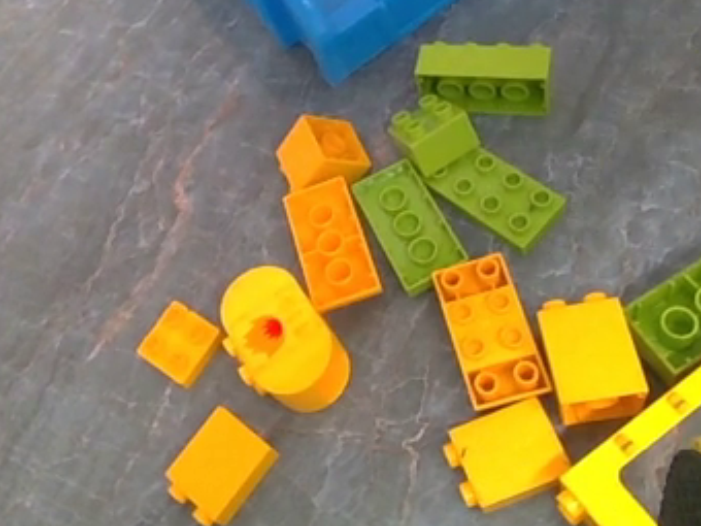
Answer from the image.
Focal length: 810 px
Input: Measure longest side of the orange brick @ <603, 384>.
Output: 44 millimetres
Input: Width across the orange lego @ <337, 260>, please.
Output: 33 millimetres
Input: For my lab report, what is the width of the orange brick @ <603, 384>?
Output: 31 millimetres
